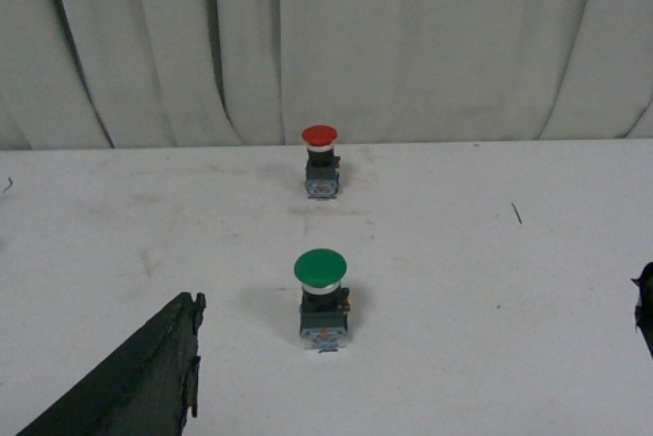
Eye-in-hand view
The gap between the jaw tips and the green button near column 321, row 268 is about 29.9 centimetres.
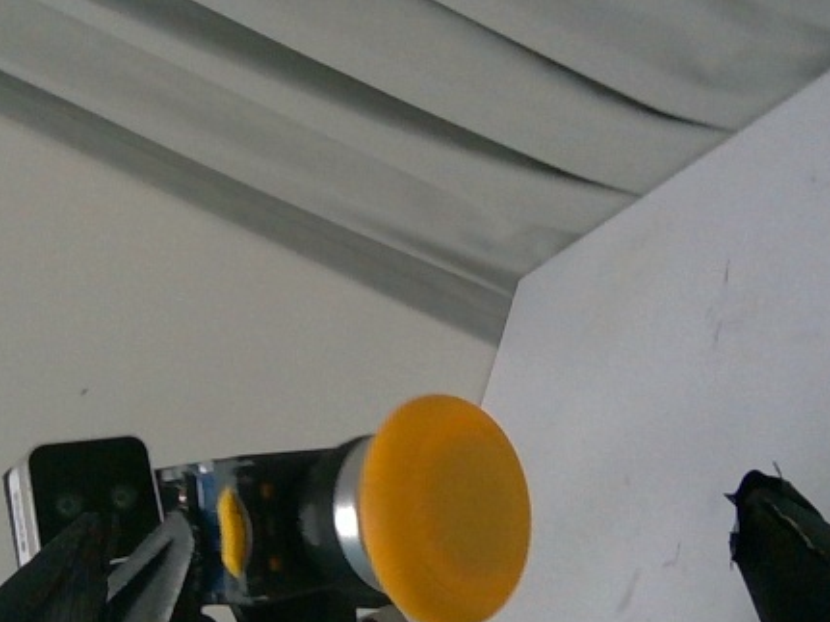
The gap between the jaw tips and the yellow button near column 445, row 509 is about 2.1 centimetres.
